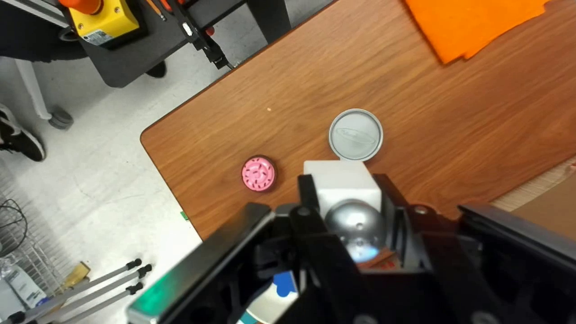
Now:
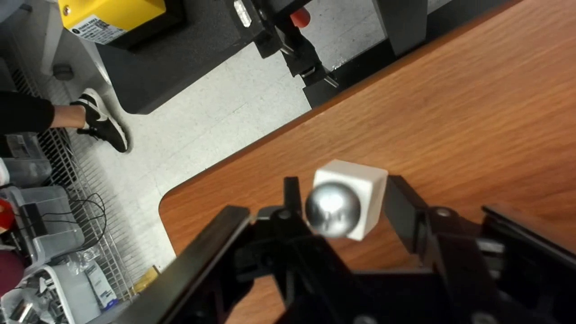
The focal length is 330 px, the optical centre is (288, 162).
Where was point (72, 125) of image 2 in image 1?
out of view
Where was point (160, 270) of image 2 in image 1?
[89, 264]
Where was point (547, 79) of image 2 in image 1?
[317, 54]
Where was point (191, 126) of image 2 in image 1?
[108, 125]
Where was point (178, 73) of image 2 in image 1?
[145, 61]
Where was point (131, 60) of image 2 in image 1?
[111, 55]
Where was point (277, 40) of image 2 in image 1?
[202, 42]
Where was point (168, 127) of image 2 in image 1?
[84, 128]
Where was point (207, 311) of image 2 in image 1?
on the gripper
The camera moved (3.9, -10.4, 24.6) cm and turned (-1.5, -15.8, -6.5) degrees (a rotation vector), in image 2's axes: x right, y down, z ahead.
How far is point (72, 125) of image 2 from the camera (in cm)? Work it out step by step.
Match in image 1: out of view, so can't triangulate
Depth by eye ~ 116.9 cm
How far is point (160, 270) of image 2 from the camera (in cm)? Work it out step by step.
Match in image 1: (89, 264)
Lens distortion: small
Corrected for the turn = (89, 264) rotated by (1.5, 15.8, 6.5) degrees = (190, 228)
Parallax in y = 228 - 270 = -42 px
Pixels from centre = 228 - 162 = 66 px
Depth = (focal length * move down - pixels from centre * move ahead) / parallax = (330 * (-10.4) - 66 * 24.6) / (-42) = (-3432 - 1623.6) / (-42) = -5055.6 / (-42) = 120.4 cm
